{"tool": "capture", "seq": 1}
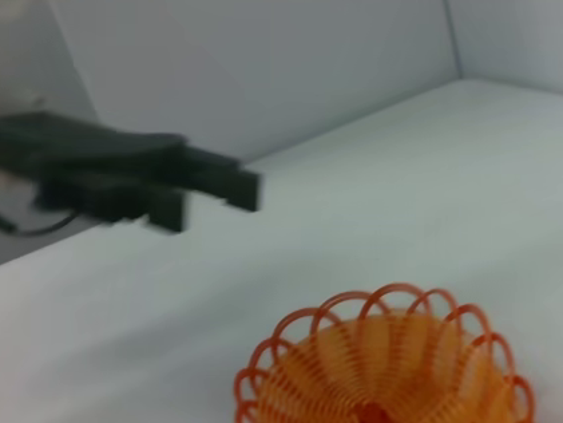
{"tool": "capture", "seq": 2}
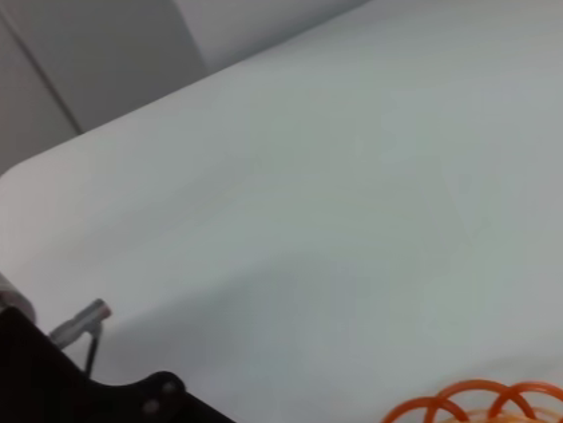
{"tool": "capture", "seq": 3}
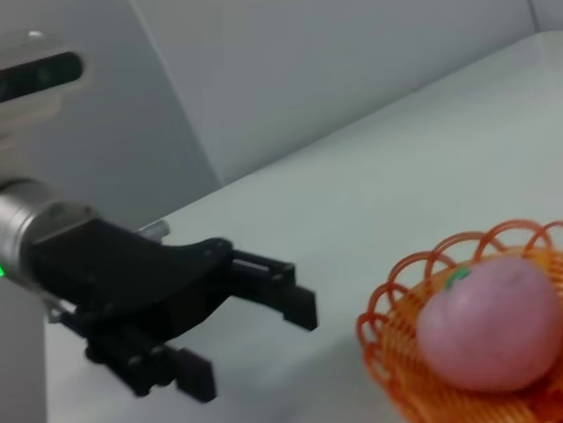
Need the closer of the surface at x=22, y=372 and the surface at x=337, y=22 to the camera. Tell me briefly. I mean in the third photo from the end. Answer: I'd say the surface at x=22, y=372.
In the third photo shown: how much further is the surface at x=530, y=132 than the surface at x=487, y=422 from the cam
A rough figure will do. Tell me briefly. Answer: About 30 centimeters.
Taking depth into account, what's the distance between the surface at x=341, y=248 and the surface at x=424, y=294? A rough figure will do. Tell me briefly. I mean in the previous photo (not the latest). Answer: I'd say 7 centimeters.
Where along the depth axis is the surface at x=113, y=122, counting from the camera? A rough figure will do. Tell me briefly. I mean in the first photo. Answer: It's roughly 84 centimeters from the lens.
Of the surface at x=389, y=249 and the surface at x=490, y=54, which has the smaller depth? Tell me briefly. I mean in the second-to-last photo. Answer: The surface at x=389, y=249 is closer.
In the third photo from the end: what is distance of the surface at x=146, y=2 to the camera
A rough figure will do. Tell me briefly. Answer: It's about 81 centimeters away.
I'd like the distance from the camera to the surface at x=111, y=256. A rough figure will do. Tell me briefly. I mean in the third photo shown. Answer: 41 centimeters or so.
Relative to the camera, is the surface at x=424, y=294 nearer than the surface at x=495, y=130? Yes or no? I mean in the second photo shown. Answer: yes
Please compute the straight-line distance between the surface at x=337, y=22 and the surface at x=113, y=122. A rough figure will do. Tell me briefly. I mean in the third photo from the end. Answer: Approximately 26 centimeters.
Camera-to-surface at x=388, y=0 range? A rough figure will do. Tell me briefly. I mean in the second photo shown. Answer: Roughly 69 centimeters.
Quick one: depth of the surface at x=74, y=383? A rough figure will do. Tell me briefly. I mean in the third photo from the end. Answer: The depth is 54 centimeters.
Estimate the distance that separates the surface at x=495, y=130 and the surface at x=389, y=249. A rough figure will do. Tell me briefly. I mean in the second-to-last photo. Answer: 11 centimeters or so.
